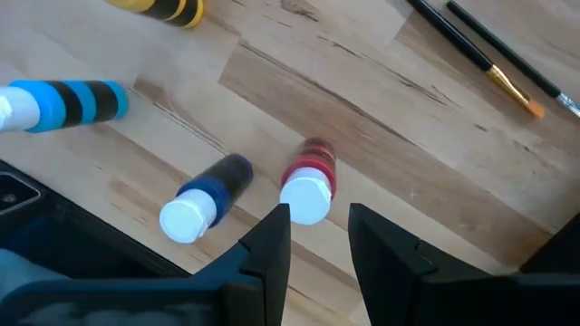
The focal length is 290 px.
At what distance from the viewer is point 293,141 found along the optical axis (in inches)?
9.75

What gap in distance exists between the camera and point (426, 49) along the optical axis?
216mm

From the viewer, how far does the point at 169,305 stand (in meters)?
0.034

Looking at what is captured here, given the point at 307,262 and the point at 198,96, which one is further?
the point at 307,262

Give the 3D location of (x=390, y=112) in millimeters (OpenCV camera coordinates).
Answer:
(76, -42, 231)

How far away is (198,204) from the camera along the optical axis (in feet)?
0.553

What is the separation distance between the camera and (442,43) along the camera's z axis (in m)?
0.213

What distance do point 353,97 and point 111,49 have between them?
20.9cm

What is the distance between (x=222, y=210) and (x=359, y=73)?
0.476ft

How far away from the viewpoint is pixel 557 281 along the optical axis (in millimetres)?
34

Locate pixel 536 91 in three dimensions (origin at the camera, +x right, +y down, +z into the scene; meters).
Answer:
(0.179, -0.055, 0.214)

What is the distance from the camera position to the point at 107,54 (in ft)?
0.811

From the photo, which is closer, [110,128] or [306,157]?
[306,157]

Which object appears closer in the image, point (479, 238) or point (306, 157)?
point (306, 157)

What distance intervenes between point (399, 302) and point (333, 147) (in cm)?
18.5

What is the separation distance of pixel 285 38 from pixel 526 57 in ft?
0.582

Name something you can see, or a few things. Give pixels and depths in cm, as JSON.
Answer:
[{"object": "small red bottle", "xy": [308, 188], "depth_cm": 15.1}, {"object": "small blue bottle", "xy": [204, 196], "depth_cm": 17.8}]

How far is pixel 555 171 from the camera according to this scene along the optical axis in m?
0.227
